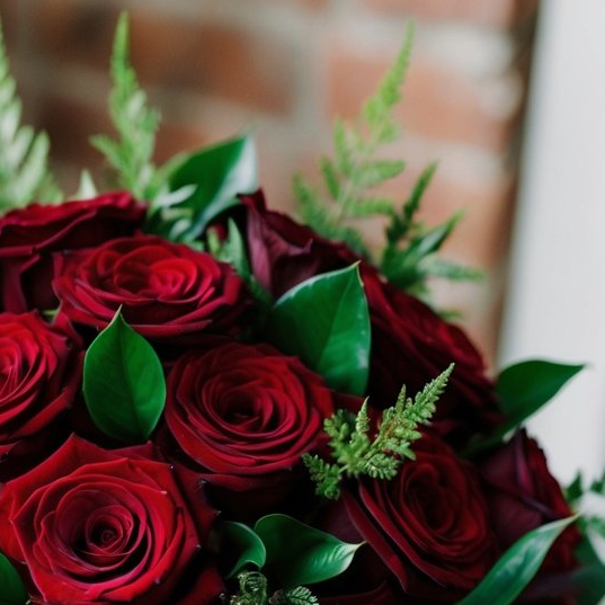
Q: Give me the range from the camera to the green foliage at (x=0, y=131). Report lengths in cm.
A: 66.9
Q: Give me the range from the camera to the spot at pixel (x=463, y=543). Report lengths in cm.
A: 57.7
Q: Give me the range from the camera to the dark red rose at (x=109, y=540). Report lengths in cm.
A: 55.2
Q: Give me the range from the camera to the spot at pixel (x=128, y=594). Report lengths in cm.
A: 53.5
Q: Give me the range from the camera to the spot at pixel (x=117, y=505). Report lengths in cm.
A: 55.0
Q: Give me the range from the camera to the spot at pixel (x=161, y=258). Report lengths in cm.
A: 59.7
